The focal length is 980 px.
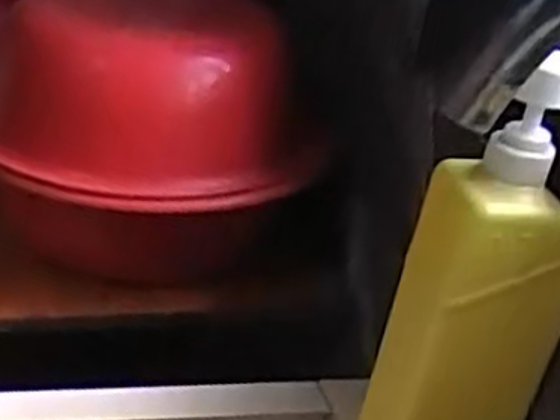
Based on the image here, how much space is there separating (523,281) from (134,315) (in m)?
0.335

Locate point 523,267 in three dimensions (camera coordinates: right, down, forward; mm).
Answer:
(131, 33, 561)

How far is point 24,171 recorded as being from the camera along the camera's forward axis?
0.717 meters

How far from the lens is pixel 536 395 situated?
64.4 cm

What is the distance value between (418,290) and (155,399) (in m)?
0.202

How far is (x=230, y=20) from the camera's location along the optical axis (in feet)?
2.475

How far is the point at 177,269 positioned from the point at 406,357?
292mm

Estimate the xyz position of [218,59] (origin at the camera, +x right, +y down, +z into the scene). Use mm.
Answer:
(-48, -112, 746)

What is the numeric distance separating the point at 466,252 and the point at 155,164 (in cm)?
32.6

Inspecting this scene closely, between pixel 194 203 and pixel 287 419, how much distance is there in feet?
0.570

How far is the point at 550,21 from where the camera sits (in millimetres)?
341

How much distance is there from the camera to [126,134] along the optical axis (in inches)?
30.96

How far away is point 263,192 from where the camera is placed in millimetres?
738

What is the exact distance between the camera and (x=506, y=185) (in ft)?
1.821

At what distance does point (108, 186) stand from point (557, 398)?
33.5cm

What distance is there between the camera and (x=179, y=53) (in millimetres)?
733

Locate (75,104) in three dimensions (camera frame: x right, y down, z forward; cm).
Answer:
(-16.4, -8.5, 78.4)

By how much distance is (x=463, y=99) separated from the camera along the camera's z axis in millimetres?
348
